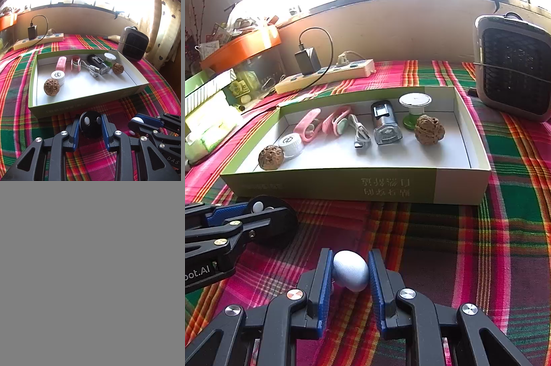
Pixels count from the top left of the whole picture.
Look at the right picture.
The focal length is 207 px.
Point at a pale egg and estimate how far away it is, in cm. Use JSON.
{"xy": [351, 271], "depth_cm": 10.5}
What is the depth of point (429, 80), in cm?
30.0
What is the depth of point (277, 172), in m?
0.156
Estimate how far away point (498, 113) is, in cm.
19.4
